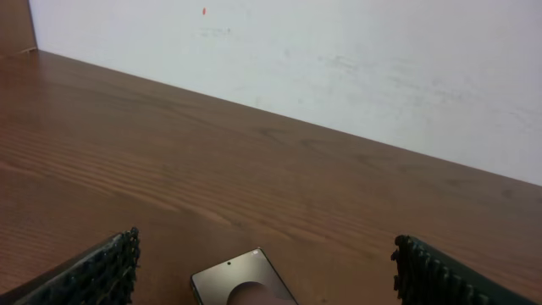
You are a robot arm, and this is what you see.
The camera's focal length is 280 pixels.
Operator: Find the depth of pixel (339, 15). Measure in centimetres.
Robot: 51.5
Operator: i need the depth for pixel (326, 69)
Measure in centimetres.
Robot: 56.8
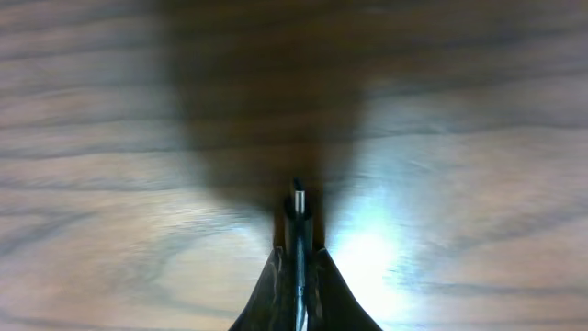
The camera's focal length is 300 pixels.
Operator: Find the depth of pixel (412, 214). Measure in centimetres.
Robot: 8.3
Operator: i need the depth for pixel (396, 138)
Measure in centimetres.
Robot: 6.9
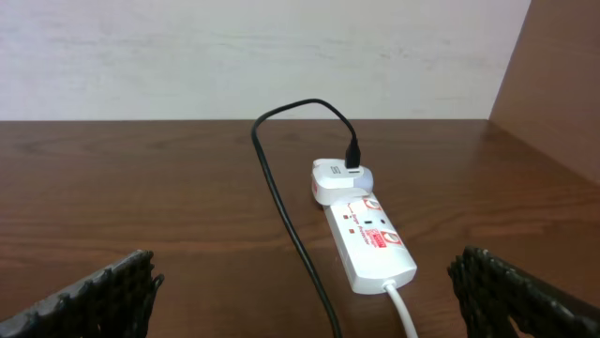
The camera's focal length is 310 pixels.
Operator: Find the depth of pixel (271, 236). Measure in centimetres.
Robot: 33.3
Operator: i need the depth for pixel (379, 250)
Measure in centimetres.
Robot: 29.3
